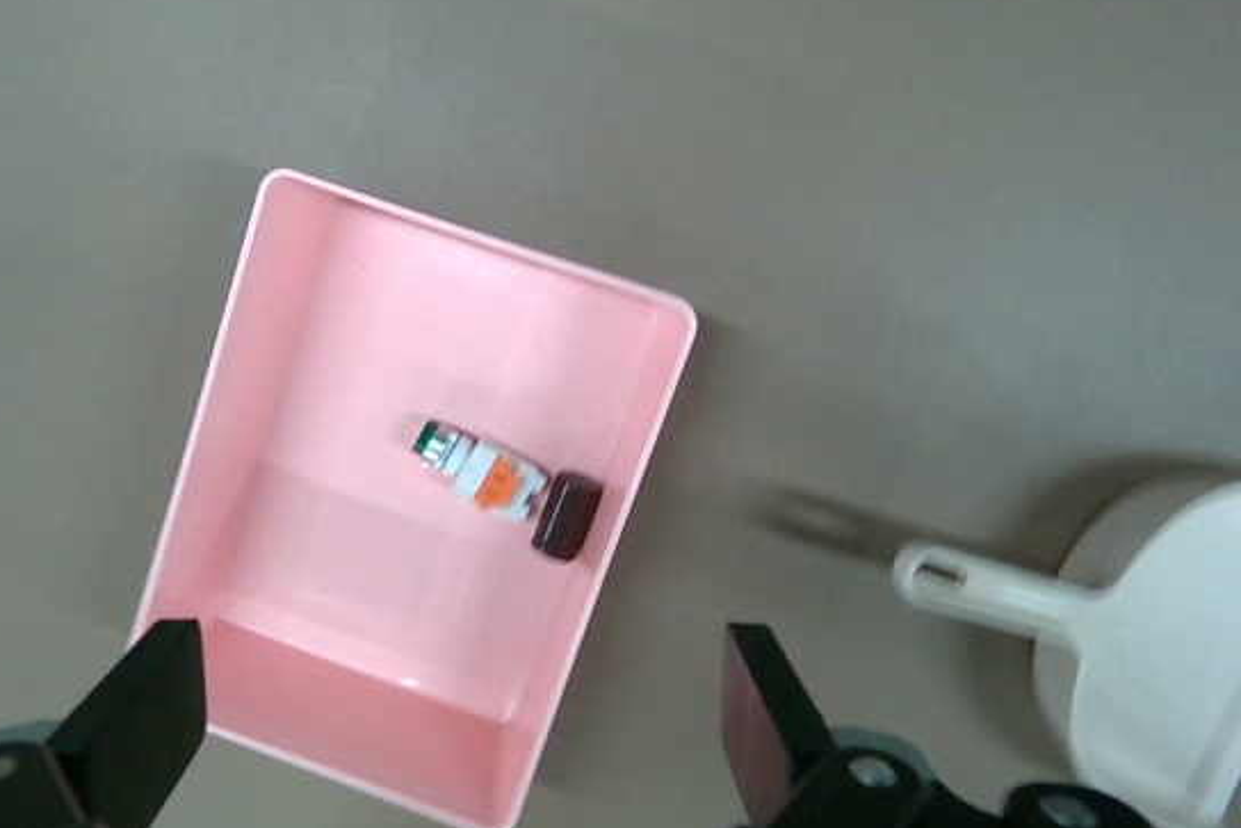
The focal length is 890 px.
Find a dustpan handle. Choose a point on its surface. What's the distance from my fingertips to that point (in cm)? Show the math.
Where the fingertips would meet: pixel (462, 674), depth ≈ 16.4 cm
Dustpan handle: pixel (954, 582), depth ≈ 50.8 cm
Forward = object depth - fingertip depth = 50.8 - 16.4 = 34.4 cm
Right of the fingertips ≈ 26.3 cm
Down from the fingertips ≈ 7.8 cm
Total distance = √(forward² + right² + down²) = √(34.4² + 26.3² + 7.8²) = 44.0 cm
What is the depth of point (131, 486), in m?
0.60
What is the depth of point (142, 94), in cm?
57.1
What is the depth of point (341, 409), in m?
0.58
